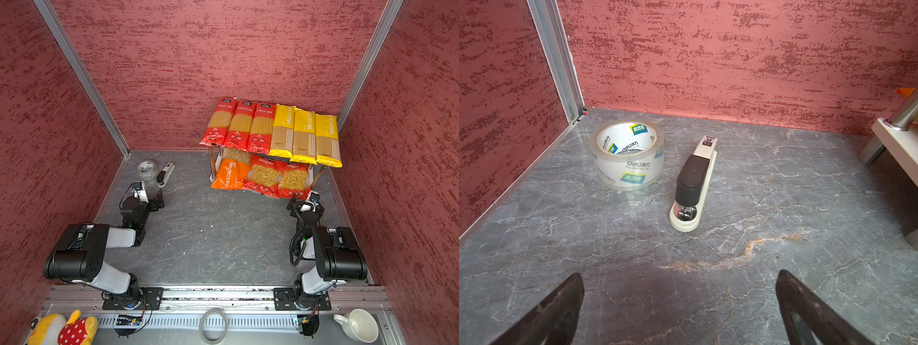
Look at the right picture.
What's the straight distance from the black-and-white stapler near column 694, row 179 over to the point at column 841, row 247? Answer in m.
Approx. 0.187m.
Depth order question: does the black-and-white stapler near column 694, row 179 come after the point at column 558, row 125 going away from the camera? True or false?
False.
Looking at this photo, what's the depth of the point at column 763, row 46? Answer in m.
Approx. 0.358m.
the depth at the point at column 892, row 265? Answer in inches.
Approx. 8.7in.
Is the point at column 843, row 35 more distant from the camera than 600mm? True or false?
False.
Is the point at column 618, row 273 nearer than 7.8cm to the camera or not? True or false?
False.
